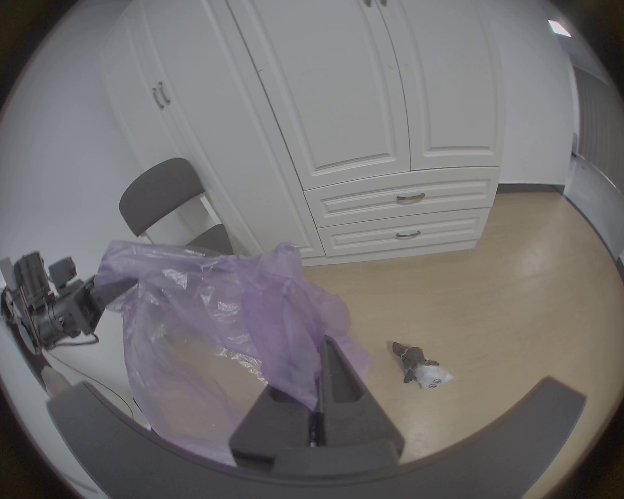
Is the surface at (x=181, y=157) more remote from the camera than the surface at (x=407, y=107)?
yes

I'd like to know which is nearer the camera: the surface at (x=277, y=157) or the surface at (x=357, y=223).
the surface at (x=277, y=157)

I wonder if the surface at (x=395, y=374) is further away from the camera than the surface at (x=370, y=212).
no

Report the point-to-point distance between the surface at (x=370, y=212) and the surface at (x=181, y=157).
about 84.2 cm

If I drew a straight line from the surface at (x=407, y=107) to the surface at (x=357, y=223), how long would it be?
about 46.0 cm

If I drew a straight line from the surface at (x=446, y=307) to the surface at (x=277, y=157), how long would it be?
about 86.7 cm

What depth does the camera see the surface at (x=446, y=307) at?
about 54.9 cm

